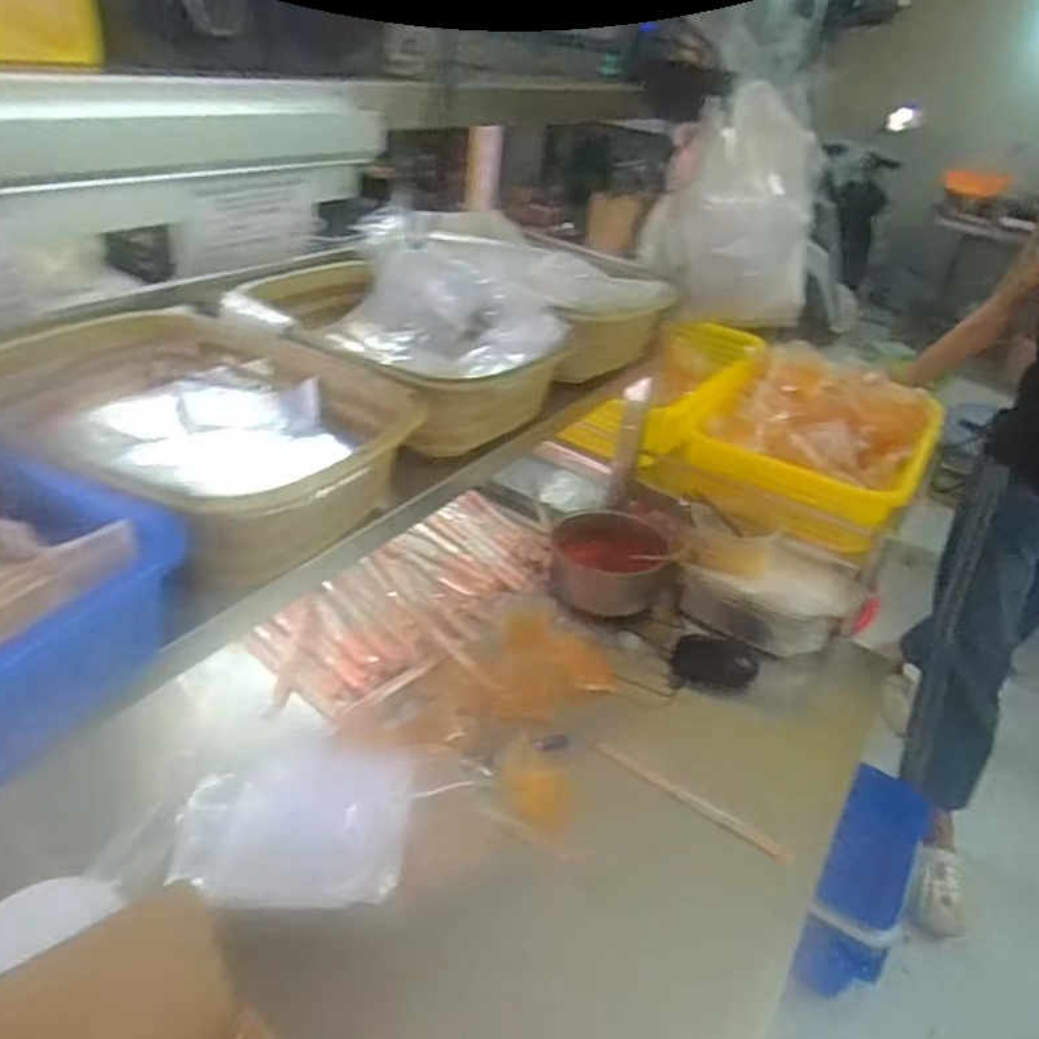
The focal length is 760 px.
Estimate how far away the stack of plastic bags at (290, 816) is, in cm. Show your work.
Endpoints: (176, 825), (408, 825)
Actual size: about 20.2 cm
Apparent size = 408 - 176 = 232 px
Distance = focal length * actual size / apparent size = 760 * 20.2 / 232 = 66.2 cm
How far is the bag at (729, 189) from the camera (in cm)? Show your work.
Endpoints: (746, 80), (746, 328)
Actual size: about 27.9 cm
Apparent size = 328 - 80 = 248 px
Distance = focal length * actual size / apparent size = 760 * 27.9 / 248 = 85.5 cm
